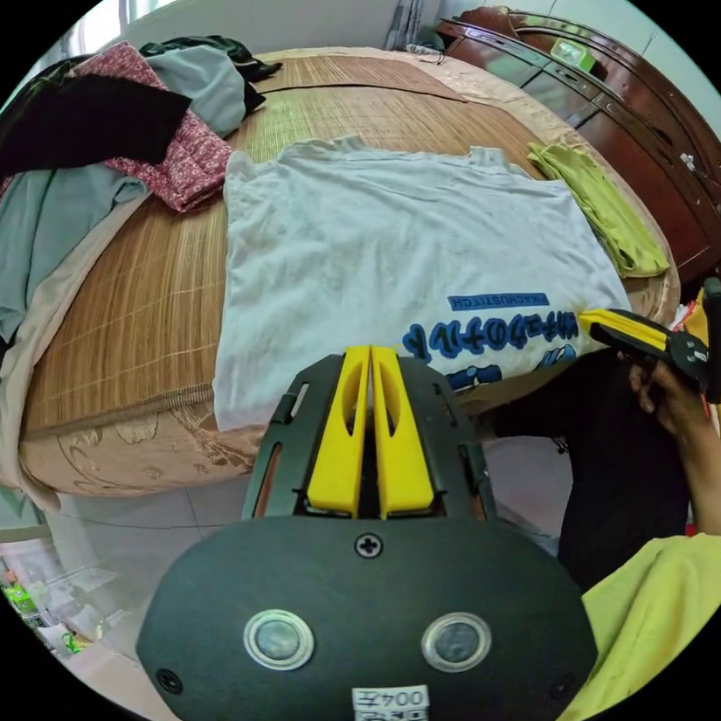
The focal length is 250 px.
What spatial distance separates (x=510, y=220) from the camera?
321 millimetres

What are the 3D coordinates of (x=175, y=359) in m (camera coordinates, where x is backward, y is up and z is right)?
(-0.217, 0.000, -0.194)

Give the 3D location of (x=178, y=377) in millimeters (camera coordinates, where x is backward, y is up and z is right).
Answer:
(-211, -18, -184)

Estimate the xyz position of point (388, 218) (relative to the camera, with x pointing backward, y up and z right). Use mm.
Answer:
(-295, 188, 36)

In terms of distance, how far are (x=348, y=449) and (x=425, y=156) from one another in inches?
19.62

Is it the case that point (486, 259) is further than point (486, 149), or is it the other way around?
point (486, 149)

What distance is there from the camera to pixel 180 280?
0.25 metres

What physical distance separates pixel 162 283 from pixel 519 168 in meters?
0.70

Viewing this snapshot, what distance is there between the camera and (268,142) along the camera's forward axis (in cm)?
34.7

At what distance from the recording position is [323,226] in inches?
10.92

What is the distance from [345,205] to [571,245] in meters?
0.42

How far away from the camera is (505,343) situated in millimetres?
260

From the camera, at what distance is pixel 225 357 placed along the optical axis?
0.20 meters

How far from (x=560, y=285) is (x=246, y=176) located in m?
0.50

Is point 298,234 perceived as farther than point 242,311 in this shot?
Yes

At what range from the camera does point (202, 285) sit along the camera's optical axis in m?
0.25

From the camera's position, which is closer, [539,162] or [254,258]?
[254,258]

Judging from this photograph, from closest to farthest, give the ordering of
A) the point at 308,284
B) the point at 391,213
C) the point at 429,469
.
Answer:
the point at 429,469 < the point at 308,284 < the point at 391,213

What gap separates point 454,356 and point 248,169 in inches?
15.57

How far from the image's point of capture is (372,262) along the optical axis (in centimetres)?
27.0

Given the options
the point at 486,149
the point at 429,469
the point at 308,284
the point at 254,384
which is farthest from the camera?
the point at 486,149

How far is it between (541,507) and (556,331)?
3.285 feet

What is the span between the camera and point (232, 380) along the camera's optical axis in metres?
0.20
